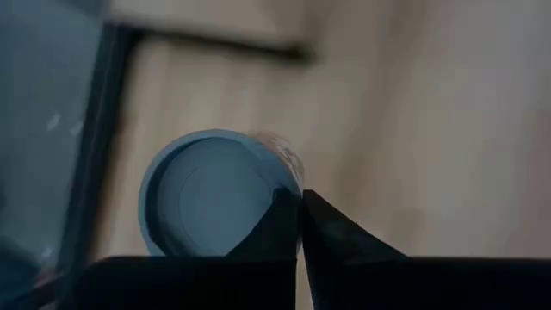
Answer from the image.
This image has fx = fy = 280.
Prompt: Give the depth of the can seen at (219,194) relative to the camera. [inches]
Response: 4.4in or so.

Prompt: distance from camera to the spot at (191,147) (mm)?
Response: Estimated at 111mm.

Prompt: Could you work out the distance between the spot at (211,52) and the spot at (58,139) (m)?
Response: Straight line: 0.204m.

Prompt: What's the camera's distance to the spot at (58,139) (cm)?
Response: It's 31.1cm away.

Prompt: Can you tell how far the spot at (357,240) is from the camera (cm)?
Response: I'd say 6.6cm.

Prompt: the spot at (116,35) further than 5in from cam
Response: Yes

